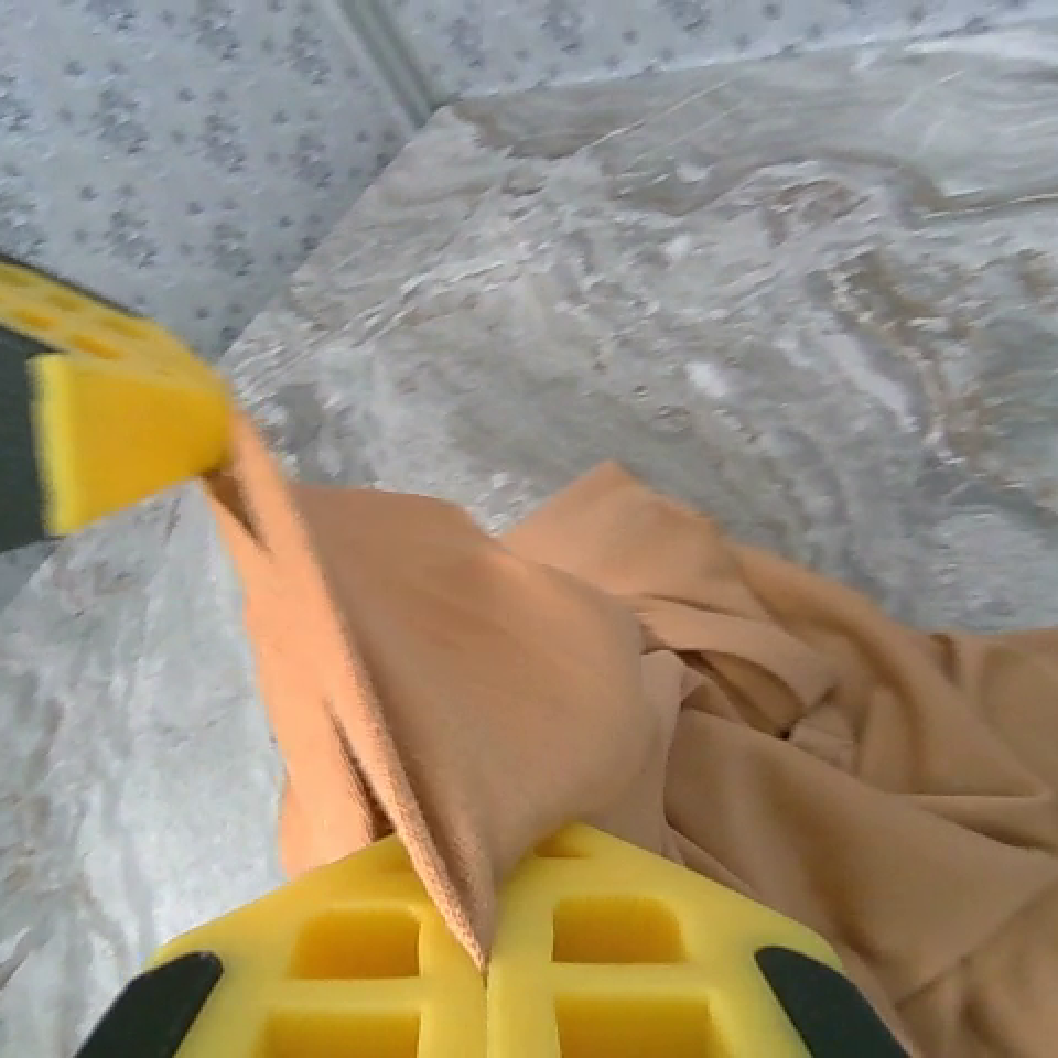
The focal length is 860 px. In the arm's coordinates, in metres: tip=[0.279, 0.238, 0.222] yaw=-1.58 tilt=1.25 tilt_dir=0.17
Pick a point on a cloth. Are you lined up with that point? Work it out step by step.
Cloth: pixel (953, 803)
Spot straight below the gripper: (484, 855)
Gap right in the picture ≈ 0.050 m
Gap up in the picture ≈ 0.061 m
Picture right, in the arm's axes = (cos(yaw), sin(yaw)) = (cos(-1.58), sin(-1.58)) = (-0.009, -1.000)
Picture up, in the arm's axes = (-sin(yaw), cos(yaw)) = (1.000, -0.009)
Move = gap right × picture right + gap up × picture up = 0.050 × (-0.009, -1.000) + 0.061 × (1.000, -0.009) = (0.061, -0.051) m
New position = tip + move = (0.279, 0.238) + (0.061, -0.051) = (0.340, 0.187) m
Length of the move = √(0.061² + (-0.051)²) = 0.080 m
Lined up (within 0.02 m)? 0.080 ≥ 0.02, so no
